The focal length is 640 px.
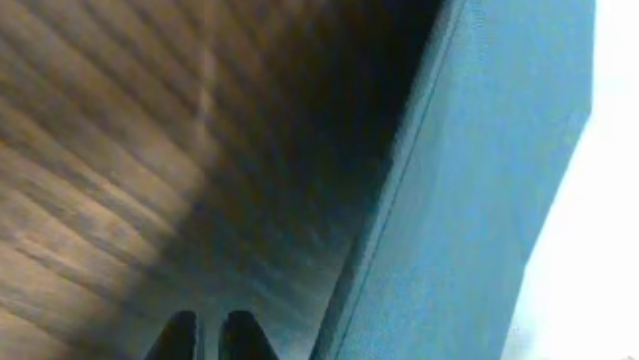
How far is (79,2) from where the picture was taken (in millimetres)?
89

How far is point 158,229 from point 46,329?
0.097 ft

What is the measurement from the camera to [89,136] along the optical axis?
0.104 meters

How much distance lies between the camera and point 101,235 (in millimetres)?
119

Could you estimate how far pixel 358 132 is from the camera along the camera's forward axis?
6.78 inches

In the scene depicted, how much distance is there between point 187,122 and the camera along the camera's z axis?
0.120m

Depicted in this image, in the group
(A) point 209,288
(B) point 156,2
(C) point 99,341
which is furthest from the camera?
(A) point 209,288

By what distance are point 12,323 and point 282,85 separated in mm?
71

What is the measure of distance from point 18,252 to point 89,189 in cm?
1.6

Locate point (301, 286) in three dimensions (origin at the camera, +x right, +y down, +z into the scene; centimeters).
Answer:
(-0.6, 3.1, 19.6)

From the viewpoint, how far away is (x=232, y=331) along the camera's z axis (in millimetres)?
85

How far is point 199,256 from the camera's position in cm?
14.8

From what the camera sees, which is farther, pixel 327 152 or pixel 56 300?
pixel 327 152

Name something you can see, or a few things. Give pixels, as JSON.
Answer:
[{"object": "container wall", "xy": [480, 156]}]

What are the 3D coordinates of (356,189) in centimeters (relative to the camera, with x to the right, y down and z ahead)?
(1.0, 0.2, 18.9)

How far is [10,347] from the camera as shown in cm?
11.7

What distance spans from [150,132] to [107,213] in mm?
18

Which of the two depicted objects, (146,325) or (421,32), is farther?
(421,32)
